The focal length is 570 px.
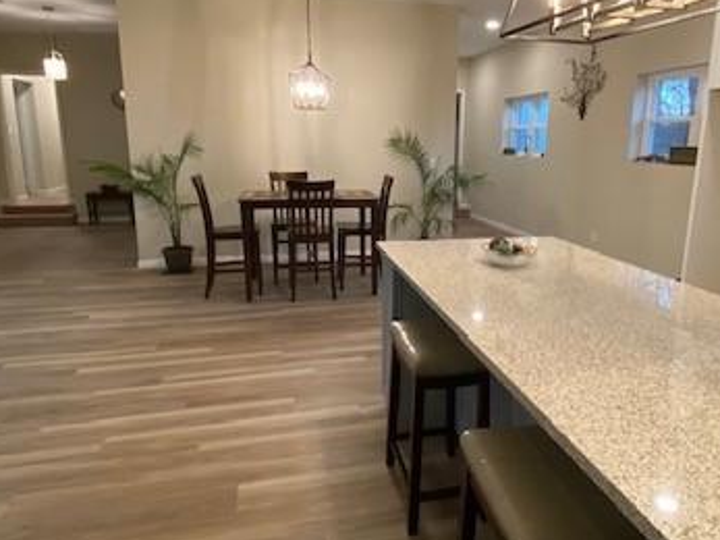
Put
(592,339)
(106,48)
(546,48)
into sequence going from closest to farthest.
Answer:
(592,339)
(546,48)
(106,48)

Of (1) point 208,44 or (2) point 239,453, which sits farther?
(1) point 208,44

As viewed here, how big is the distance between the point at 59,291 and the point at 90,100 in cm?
468

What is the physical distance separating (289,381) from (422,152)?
3568mm

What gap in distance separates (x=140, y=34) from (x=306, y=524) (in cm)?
485

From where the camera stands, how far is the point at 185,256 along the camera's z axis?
5.70 meters

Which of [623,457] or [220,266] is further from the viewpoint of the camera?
[220,266]

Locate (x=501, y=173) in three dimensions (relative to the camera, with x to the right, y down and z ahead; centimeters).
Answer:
(208, -140, 792)

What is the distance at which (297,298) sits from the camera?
487 centimetres

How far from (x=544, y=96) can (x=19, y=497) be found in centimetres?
642

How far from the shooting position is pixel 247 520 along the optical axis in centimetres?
213

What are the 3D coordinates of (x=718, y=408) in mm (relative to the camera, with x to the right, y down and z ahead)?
(720, 274, 1061)

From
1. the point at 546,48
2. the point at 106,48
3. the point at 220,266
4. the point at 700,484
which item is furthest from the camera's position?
the point at 106,48

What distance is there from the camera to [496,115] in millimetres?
8009

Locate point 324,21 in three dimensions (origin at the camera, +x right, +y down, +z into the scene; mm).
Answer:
(-313, -2480, 5623)

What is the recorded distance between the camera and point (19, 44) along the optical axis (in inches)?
328

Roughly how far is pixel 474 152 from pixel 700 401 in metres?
8.13

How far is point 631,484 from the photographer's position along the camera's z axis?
84 cm

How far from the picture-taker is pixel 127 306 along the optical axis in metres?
4.68

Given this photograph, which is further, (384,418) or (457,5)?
(457,5)

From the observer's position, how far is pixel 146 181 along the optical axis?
215 inches

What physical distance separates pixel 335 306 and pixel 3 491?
258 centimetres

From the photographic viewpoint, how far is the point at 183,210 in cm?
586
